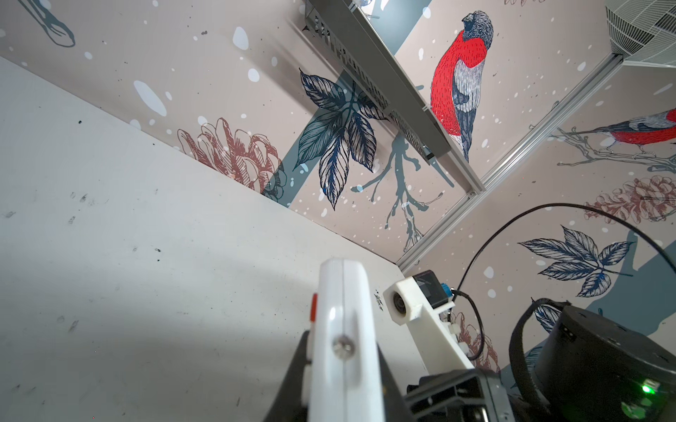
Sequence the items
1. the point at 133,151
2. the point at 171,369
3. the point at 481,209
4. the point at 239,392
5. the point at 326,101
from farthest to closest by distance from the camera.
1. the point at 481,209
2. the point at 326,101
3. the point at 133,151
4. the point at 239,392
5. the point at 171,369

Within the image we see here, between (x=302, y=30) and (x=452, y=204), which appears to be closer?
(x=302, y=30)

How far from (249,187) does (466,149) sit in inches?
27.22

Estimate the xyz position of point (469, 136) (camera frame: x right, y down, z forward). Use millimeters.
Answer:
(427, -208, 766)

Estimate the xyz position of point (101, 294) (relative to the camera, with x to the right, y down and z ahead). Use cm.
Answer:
(-22.5, 8.0, 22.7)

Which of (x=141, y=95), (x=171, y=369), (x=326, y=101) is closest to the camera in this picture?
(x=171, y=369)

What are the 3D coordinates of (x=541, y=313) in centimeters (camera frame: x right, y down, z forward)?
(55.1, 27.1, 63.8)

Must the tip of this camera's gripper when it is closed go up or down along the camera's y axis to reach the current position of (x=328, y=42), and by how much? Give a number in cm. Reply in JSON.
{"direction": "up", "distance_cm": 29.8}

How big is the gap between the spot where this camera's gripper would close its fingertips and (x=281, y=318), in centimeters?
29.7

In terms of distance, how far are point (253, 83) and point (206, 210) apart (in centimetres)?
27.0

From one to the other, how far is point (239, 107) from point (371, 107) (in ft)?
1.056

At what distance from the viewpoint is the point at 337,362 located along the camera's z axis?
64 millimetres

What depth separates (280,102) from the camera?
0.539 metres

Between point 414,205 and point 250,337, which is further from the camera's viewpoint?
point 414,205

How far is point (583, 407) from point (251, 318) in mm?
323

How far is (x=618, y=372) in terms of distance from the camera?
14.1 centimetres

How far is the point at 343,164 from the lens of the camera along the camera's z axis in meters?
0.681

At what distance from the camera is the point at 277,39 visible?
475mm

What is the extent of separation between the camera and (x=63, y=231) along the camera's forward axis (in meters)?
0.243

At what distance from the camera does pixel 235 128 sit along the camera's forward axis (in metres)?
0.534

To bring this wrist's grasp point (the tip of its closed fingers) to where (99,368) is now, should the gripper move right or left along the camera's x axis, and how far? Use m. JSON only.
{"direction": "left", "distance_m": 0.191}

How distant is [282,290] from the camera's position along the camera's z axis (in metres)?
0.403

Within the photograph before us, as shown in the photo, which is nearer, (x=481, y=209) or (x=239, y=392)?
(x=239, y=392)

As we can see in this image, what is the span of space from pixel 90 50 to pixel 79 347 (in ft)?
1.481

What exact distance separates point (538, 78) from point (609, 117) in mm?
225

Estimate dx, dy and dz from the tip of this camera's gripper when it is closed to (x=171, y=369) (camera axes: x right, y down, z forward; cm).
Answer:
(-15.4, 9.3, 13.0)

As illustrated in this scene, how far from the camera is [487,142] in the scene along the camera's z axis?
0.798 meters
